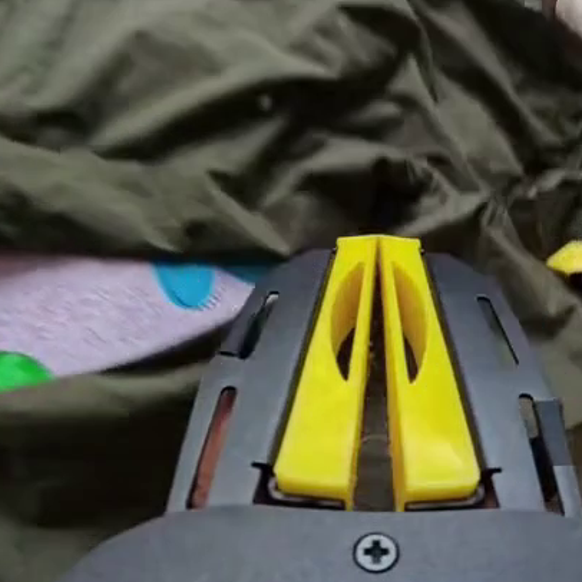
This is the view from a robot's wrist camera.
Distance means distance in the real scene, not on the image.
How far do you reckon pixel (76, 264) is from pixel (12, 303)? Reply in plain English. The vector from pixel (76, 264) to pixel (12, 303) has a length of 42 mm.
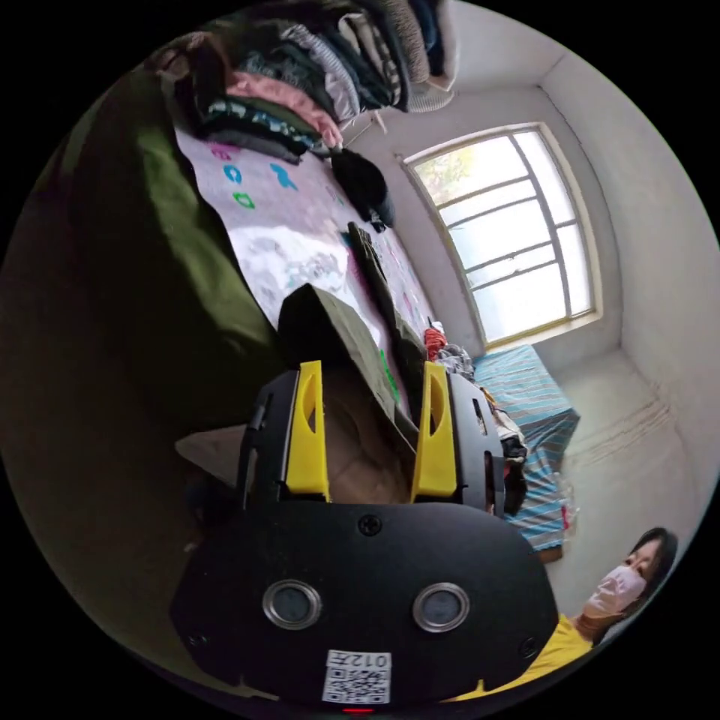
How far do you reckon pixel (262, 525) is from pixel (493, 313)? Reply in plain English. The vector from pixel (262, 525) to pixel (493, 313) has a length of 3085 mm.
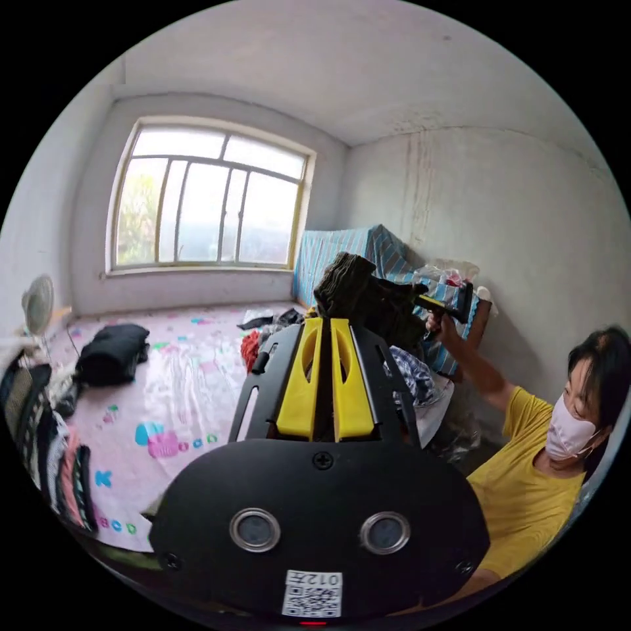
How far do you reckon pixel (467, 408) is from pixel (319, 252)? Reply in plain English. The vector from pixel (467, 408) to pixel (319, 252) has a length of 2314 mm.
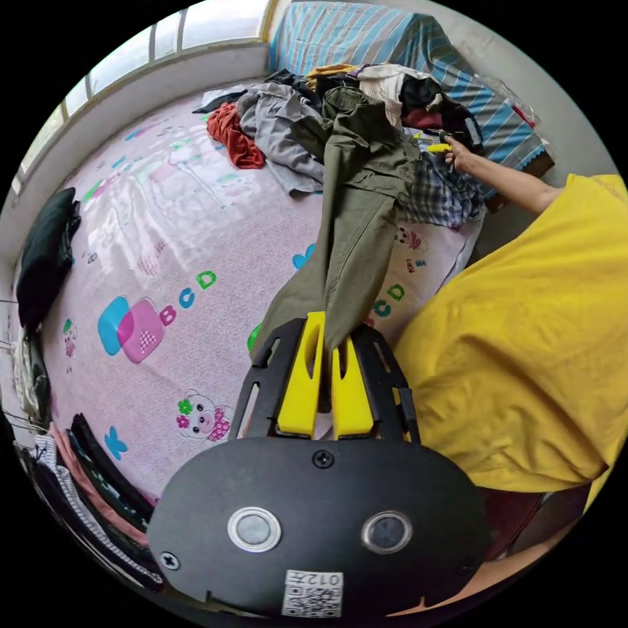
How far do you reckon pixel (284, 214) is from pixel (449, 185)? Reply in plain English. The vector from pixel (284, 214) to pixel (449, 185) has a length of 686 mm.
